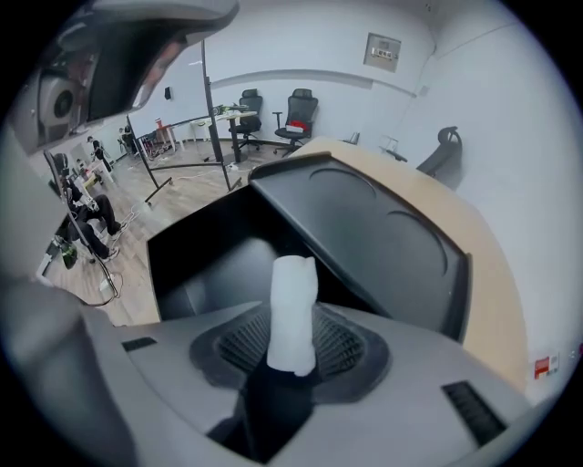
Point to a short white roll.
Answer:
(294, 310)

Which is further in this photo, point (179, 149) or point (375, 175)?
point (179, 149)

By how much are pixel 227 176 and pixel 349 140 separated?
2.154 metres

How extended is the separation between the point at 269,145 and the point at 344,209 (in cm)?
332.1

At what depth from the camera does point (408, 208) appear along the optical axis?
0.142m

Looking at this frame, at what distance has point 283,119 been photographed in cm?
224.9

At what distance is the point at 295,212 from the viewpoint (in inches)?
4.92

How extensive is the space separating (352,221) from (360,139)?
273.7 cm

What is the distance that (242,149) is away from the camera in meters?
2.551

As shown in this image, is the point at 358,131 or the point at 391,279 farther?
the point at 358,131

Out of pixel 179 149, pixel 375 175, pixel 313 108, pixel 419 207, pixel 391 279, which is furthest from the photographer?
pixel 179 149

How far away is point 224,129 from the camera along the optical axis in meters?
2.683

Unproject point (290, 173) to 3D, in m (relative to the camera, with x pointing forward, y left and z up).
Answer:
(0.167, 0.004, 0.078)

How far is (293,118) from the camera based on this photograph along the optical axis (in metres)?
2.041

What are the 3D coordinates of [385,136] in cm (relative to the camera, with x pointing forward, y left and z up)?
(174.1, -155.2, 163.6)

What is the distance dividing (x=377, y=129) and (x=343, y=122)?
1.919ft

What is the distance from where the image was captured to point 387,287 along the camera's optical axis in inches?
3.60

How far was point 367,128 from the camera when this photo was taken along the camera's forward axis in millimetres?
1800
